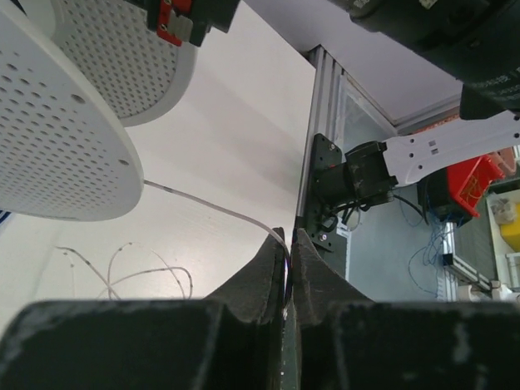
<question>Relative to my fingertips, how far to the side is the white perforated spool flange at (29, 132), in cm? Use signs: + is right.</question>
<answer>-7.6</answer>
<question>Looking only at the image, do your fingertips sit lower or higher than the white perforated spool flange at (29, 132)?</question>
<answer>lower</answer>
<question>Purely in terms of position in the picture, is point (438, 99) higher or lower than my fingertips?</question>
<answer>higher</answer>
